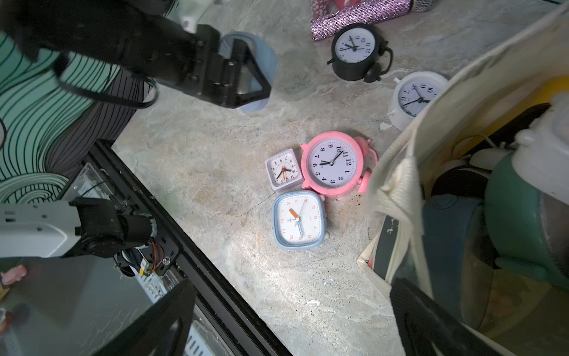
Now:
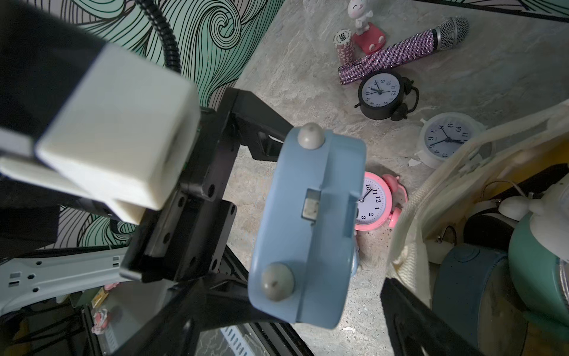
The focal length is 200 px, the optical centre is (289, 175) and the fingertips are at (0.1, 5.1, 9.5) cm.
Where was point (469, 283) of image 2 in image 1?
[450, 230]
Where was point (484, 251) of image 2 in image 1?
[461, 198]
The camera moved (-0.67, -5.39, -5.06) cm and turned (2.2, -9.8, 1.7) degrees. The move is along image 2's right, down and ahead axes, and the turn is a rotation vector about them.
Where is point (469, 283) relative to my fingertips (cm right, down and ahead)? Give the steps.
In image 1: (450, 230)
Lens distortion: small
With the camera's turn undone = (450, 230) rotated by (-2.2, 9.8, -1.7) degrees = (521, 243)
Shift in x = 521 - 469 = 52 px
Pixels from centre = 521 - 289 = 232 px
Depth = (focal length * move right - pixels from centre * move ahead) / shift = (200 * (-0.67) - 232 * (-5.06)) / 52 = (-134 - (-1173.92)) / 52 = 1039.92 / 52 = 20.0 cm
Right of the camera ≈ 18.0 cm
Down from the camera ≈ 10.1 cm
From the fingertips = (right, down, depth) - fingertips = (18.0, 10.1, 20.0) - (0.1, 5.1, 9.5) = (17.9, 5.0, 10.5) cm
If I closed now, would that point be between the fingertips? no
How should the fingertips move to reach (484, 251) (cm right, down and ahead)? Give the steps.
In image 1: (461, 198)
Lens distortion: small
With the camera's turn undone = (461, 198) rotated by (-2.2, 9.8, -1.7) degrees = (534, 204)
Shift in x = 534 - 484 = 50 px
Pixels from centre = 534 - 289 = 245 px
Depth = (focal length * move right - pixels from centre * move ahead) / shift = (200 * (-0.67) - 245 * (-5.06)) / 50 = (-134 - (-1239.7)) / 50 = 1105.7 / 50 = 22.1 cm
Right of the camera ≈ 21.6 cm
Down from the camera ≈ 7.8 cm
From the fingertips = (right, down, depth) - fingertips = (21.6, 7.8, 22.1) - (0.1, 5.1, 9.5) = (21.5, 2.7, 12.6) cm
If I closed now, would that point be between the fingertips? no
